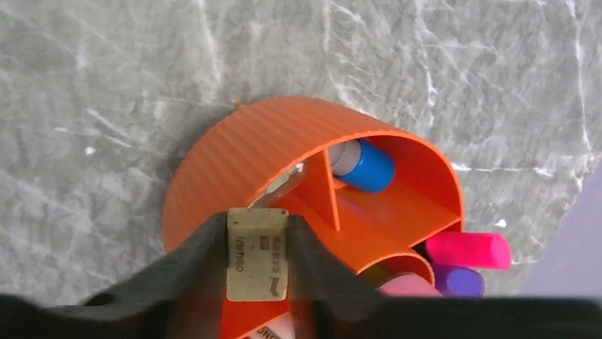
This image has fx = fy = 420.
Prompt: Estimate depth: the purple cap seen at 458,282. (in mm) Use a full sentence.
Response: In camera coordinates, the purple cap seen at 458,282 has a depth of 191 millimeters.

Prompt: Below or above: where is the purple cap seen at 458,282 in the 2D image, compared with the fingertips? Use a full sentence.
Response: In the 2D image, the purple cap seen at 458,282 is below the fingertips.

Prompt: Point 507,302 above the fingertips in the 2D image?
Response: No.

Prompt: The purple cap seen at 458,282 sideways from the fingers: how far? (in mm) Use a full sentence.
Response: Measured sideways from the fingers, the position of the purple cap seen at 458,282 is 91 millimeters right.

